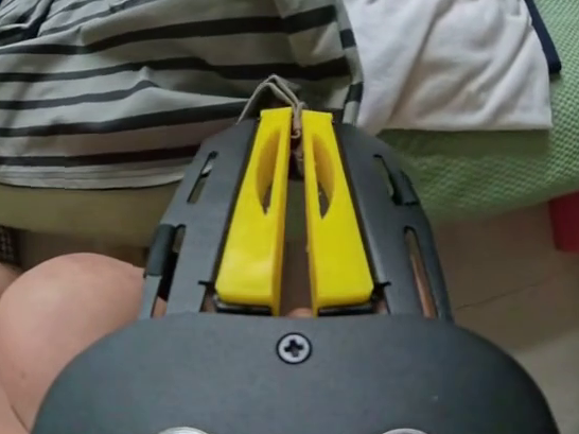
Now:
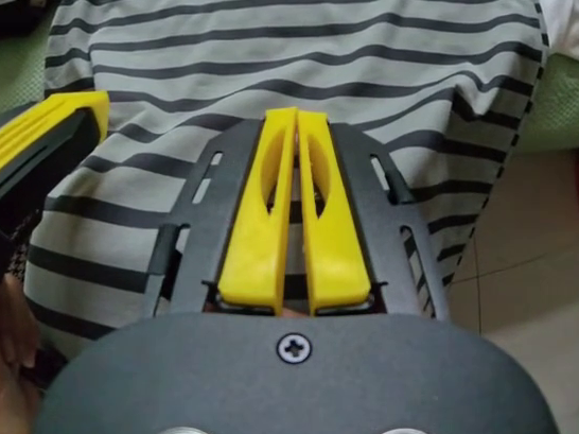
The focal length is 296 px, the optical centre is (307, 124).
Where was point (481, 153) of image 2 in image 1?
hidden
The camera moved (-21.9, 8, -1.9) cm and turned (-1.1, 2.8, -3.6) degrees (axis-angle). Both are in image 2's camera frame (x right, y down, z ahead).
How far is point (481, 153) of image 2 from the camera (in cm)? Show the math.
Same point in image 1: hidden, so can't triangulate
Depth by eye ≈ 22.4 cm
